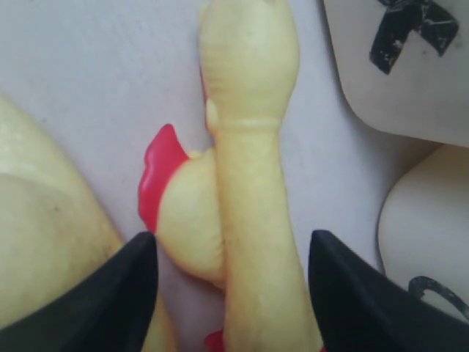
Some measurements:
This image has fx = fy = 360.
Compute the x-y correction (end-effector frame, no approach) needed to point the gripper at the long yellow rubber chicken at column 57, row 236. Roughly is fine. 5 cm to the left, 2 cm up
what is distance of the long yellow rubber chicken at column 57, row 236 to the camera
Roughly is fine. 10 cm
